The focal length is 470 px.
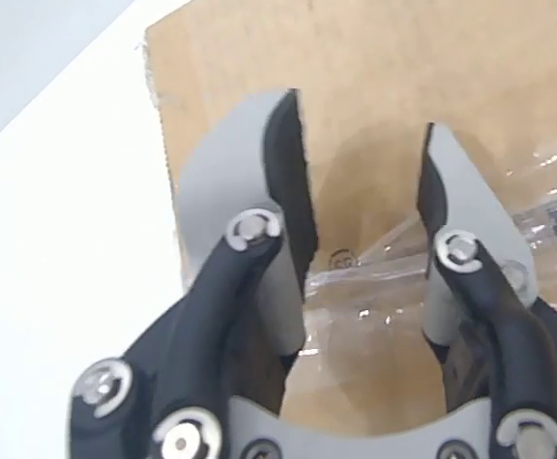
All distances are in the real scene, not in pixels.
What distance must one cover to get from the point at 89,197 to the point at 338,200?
0.35 meters

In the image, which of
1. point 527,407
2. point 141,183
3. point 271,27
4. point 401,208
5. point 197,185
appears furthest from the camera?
point 141,183

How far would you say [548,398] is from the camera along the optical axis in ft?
0.21

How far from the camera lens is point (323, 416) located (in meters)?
0.15

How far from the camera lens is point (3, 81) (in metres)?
1.60

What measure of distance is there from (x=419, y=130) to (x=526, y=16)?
47 millimetres

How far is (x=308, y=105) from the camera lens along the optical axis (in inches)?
5.99

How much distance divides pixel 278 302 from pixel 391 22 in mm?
98

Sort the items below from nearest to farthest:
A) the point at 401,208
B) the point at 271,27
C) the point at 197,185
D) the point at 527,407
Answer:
the point at 527,407
the point at 197,185
the point at 401,208
the point at 271,27

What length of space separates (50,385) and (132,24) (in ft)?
1.06

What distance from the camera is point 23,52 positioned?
1.56 metres

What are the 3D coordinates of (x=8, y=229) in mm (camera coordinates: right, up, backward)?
(-261, 2, -498)

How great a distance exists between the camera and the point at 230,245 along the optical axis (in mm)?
90

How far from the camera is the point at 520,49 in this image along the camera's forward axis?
119 millimetres

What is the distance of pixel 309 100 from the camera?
0.15 metres

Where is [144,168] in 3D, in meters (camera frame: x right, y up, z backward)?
(-0.113, 0.052, -0.413)

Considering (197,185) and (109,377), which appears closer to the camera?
(109,377)

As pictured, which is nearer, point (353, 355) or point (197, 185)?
point (197, 185)

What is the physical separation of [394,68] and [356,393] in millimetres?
100

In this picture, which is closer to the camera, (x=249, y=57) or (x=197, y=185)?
(x=197, y=185)

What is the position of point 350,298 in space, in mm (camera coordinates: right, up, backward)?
(22, -21, -145)

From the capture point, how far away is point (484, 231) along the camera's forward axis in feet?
0.29

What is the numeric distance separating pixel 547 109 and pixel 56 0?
1751mm
